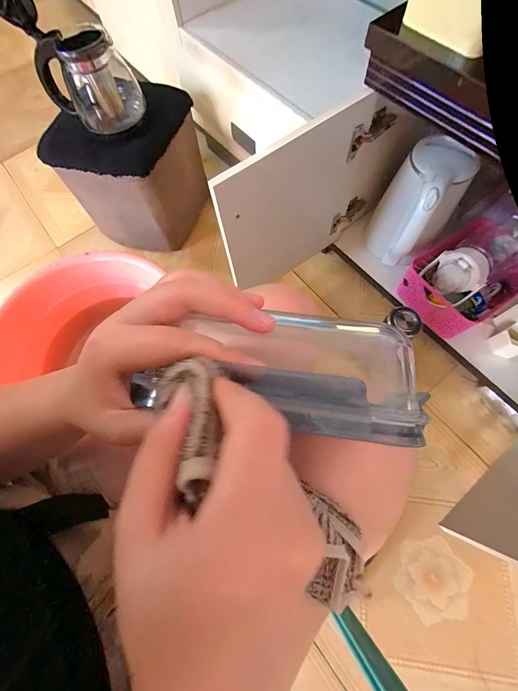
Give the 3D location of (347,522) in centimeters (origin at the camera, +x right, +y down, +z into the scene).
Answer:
(7.0, 13.9, 22.9)

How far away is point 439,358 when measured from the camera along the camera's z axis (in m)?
0.701

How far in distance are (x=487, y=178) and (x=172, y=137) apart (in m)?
0.675

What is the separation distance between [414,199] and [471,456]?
54.9 cm

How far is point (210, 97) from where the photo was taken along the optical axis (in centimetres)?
76.6

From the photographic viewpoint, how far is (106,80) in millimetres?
569

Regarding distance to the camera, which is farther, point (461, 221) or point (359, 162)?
point (461, 221)

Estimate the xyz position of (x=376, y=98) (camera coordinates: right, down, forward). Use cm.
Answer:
(18.5, -38.8, 45.8)

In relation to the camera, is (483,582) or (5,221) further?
(5,221)

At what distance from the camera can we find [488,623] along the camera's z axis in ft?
1.709

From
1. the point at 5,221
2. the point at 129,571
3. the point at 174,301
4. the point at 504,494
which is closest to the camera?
the point at 129,571

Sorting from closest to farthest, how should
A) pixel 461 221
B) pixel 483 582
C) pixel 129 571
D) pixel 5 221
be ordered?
pixel 129 571 < pixel 483 582 < pixel 461 221 < pixel 5 221

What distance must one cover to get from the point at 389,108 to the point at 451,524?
0.717 meters

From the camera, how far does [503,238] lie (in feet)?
1.971

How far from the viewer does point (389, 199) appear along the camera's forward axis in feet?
1.982

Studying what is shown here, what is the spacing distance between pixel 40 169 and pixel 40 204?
11.6 centimetres

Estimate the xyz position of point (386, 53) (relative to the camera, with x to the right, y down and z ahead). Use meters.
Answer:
(0.174, -0.397, 0.397)

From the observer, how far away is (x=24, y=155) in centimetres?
96.7

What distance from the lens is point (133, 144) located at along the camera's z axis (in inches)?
24.47

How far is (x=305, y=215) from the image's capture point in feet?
2.005

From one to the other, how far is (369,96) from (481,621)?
0.904m

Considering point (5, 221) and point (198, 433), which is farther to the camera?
point (5, 221)
